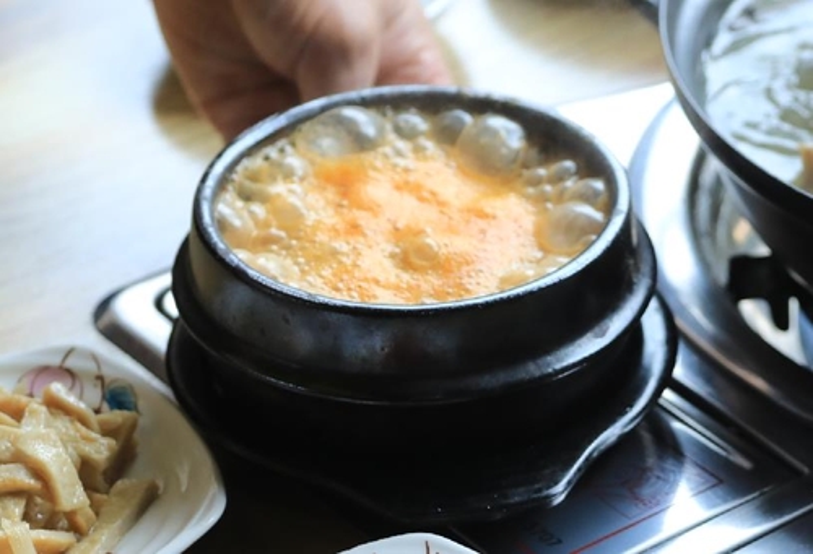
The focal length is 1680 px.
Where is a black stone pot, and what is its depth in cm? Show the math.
Pixel: (431, 340)
Edges: (182, 325), (651, 296)
Size in pixels = sqrt((651 - 182)**2 + (325 - 296)**2) = 470 px
Actual size ~ 15.4 cm
Depth = focal length * actual size / size in pixels = 1680 * 15.4 / 470 = 55.0 cm
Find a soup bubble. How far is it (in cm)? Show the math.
Pixel: (340, 132)
Edges: (295, 140), (386, 125)
Size in pixels = sqrt((386 - 295)**2 + (140 - 125)**2) = 92 px
Actual size ~ 3.5 cm
Depth = focal length * actual size / size in pixels = 1680 * 3.5 / 92 = 63.9 cm
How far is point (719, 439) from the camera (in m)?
0.605
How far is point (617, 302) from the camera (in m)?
0.571
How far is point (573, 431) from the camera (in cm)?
57.3
